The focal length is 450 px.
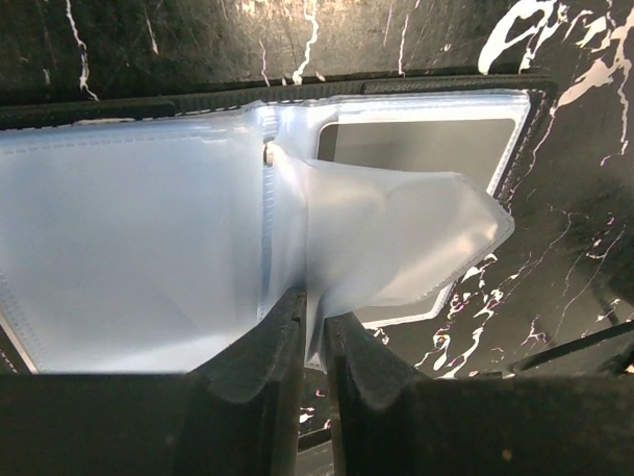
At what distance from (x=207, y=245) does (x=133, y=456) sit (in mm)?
95

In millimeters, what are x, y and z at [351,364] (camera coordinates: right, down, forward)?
(6, 24, 84)

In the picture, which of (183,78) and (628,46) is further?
(628,46)

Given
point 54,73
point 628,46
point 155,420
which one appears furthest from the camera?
point 628,46

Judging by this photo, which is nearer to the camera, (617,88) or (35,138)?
(35,138)

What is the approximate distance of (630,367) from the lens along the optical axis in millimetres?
372

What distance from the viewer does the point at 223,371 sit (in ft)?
0.26

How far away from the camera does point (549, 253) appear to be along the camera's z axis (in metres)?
0.20

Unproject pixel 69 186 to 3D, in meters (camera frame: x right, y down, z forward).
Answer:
(-0.054, -0.011, 0.099)

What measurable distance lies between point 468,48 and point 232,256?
8.3cm

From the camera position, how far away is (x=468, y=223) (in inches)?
5.62

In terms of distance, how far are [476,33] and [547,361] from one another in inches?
10.45

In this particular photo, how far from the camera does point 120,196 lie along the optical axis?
104 millimetres

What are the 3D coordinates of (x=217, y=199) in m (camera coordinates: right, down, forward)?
(-0.025, -0.010, 0.114)

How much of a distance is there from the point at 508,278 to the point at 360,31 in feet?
0.47

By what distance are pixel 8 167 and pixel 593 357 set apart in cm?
38.0

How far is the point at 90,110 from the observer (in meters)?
0.09

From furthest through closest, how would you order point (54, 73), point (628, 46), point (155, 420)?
point (628, 46) → point (54, 73) → point (155, 420)

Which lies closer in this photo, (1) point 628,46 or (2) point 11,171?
(2) point 11,171

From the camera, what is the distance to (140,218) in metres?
0.11

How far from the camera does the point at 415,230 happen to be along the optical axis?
0.456ft

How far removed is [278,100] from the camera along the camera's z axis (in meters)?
0.10
